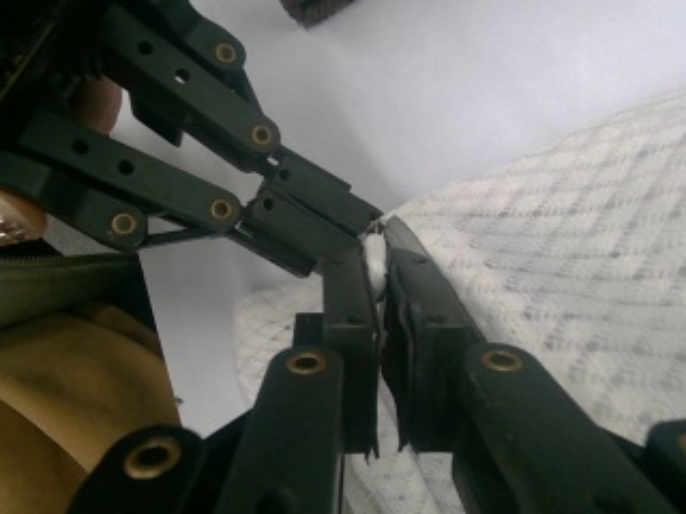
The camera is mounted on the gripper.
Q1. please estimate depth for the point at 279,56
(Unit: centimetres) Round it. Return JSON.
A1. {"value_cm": 22}

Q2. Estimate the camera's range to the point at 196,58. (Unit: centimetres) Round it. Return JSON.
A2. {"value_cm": 11}

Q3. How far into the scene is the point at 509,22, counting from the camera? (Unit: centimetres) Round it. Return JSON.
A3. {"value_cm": 19}

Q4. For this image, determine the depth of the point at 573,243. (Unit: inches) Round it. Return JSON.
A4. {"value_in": 6}

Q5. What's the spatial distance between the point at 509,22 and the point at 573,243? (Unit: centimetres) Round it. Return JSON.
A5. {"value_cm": 10}

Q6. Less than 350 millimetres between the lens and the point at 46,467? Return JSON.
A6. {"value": true}

